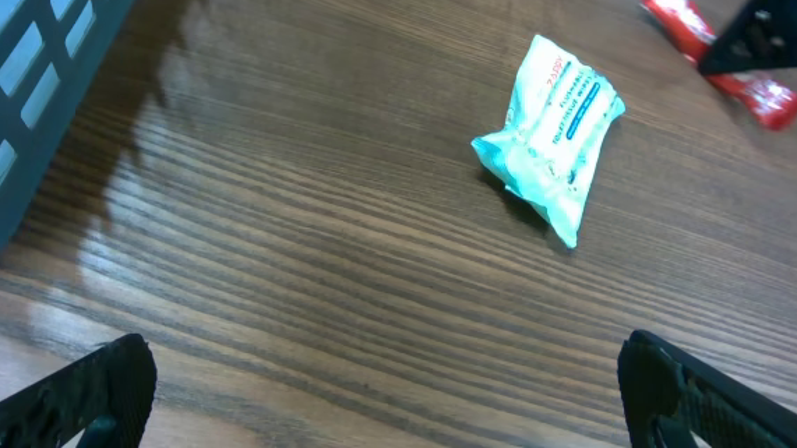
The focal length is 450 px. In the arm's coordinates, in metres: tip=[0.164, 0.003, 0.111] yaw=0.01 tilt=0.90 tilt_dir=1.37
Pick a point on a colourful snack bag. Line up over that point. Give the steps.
Colourful snack bag: at (542, 154)
Where the gripper would land: (315, 380)
Error right in the picture: about 0.115 m
Error up in the picture: about 0.121 m
Picture right, in the arm's axes = (cos(yaw), sin(yaw)) = (cos(0.01), sin(0.01)) = (1.000, 0.010)
Picture up, in the arm's axes = (-sin(yaw), cos(yaw)) = (-0.010, 1.000)
Move = error right * picture right + error up * picture up = 0.115 * (1.000, 0.010) + 0.121 * (-0.010, 1.000) = (0.114, 0.122) m
Target = tip + move = (0.164, 0.003) + (0.114, 0.122) = (0.278, 0.125) m
Length of the move = sqrt(0.114^2 + 0.122^2) = 0.167 m
Lined up to begin with (within 0.02 m)? 0.167 >= 0.02, so no
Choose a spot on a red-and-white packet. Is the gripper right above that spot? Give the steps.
Red-and-white packet: at (771, 99)
Where the gripper would land: (315, 380)
Error right in the picture: about 0.349 m
Error up in the picture: about 0.216 m
Picture right, in the arm's axes = (cos(yaw), sin(yaw)) = (cos(0.01), sin(0.01)) = (1.000, 0.010)
Picture up, in the arm's axes = (-sin(yaw), cos(yaw)) = (-0.010, 1.000)
Move = error right * picture right + error up * picture up = 0.349 * (1.000, 0.010) + 0.216 * (-0.010, 1.000) = (0.347, 0.219) m
Target = tip + move = (0.164, 0.003) + (0.347, 0.219) = (0.511, 0.222) m
Length of the move = sqrt(0.347^2 + 0.219^2) = 0.410 m
Lined up (within 0.02 m)? 0.410 >= 0.02, so no
